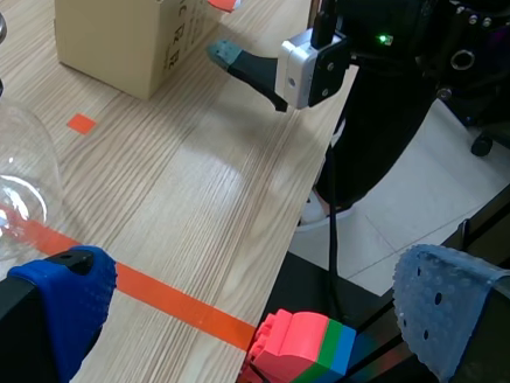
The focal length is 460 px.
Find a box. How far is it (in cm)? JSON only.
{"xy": [125, 30], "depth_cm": 37.9}
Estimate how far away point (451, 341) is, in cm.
9.9
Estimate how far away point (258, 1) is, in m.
0.56
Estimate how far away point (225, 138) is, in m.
0.43
